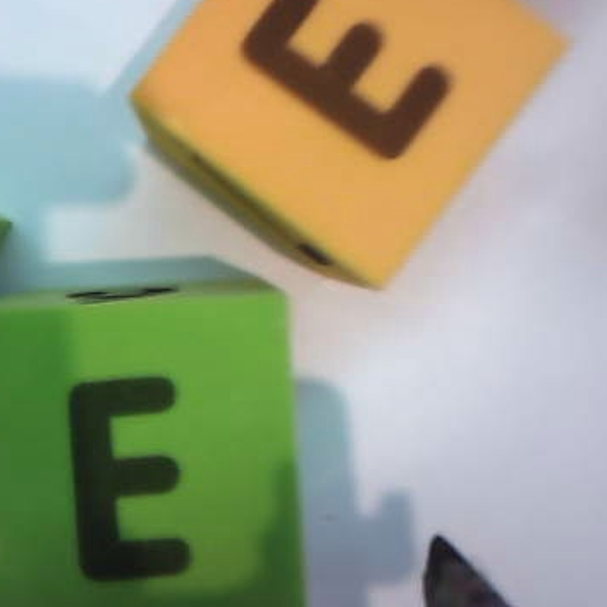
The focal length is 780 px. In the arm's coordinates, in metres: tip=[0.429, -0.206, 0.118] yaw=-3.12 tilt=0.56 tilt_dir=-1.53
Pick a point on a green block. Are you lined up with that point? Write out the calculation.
Green block: pixel (131, 411)
Going straight down, the gripper lands at: (159, 504)
Offset right in the picture ≈ -0.006 m
Offset up in the picture ≈ 0.015 m
Picture right, in the arm's axes = (cos(yaw), sin(yaw)) = (cos(-3.12), sin(-3.12)) = (-1.000, -0.022)
Picture up, in the arm's axes = (-sin(yaw), cos(yaw)) = (0.022, -1.000)
Move = offset right × picture right + offset up × picture up = -0.006 × (-1.000, -0.022) + 0.015 × (0.022, -1.000) = (0.006, -0.015) m
New position = tip + move = (0.429, -0.206) + (0.006, -0.015) = (0.435, -0.221) m
Distance to move = √(0.006² + (-0.015)²) = 0.016 m
Lined up (within 0.02 m)? 0.016 < 0.02, so yes
